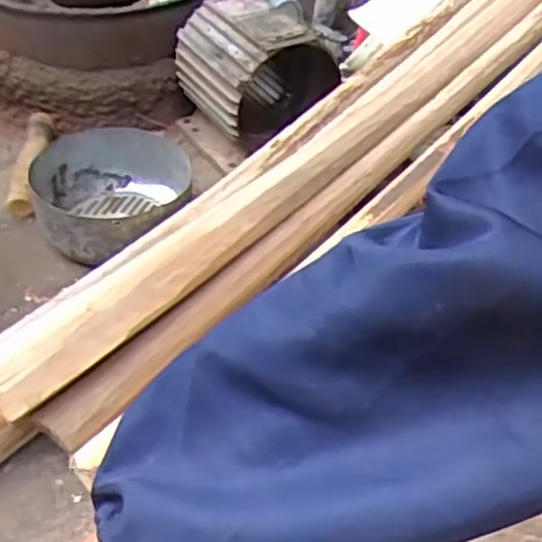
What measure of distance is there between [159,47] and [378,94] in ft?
1.155

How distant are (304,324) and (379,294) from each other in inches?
1.21

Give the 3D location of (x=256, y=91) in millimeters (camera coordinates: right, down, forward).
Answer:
(-20, -245, 957)

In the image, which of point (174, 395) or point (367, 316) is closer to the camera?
point (367, 316)

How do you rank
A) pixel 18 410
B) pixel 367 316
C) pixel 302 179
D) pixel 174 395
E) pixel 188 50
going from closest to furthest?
pixel 367 316 < pixel 174 395 < pixel 18 410 < pixel 302 179 < pixel 188 50

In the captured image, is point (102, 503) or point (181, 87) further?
point (181, 87)

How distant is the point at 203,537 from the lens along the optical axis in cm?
23.9

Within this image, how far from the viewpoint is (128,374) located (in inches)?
22.48

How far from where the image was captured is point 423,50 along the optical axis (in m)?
0.856

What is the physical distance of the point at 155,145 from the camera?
2.749ft

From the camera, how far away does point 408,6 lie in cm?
108.1

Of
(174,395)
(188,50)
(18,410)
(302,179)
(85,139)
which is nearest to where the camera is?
(174,395)

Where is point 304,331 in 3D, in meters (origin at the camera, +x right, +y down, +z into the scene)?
(0.011, 0.021, 0.237)

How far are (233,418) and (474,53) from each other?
27.76 inches

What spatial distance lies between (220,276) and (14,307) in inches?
9.50

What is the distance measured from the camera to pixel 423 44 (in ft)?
2.849

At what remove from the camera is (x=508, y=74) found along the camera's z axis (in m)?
0.846

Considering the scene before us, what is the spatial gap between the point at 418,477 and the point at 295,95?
2.619 feet

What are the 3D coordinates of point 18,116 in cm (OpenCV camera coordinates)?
(-35.5, -21.7, 98.0)

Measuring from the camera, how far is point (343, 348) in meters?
0.234

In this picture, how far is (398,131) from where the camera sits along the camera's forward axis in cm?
75.8

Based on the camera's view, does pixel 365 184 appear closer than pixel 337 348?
No

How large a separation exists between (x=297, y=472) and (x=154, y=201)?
2.220 ft
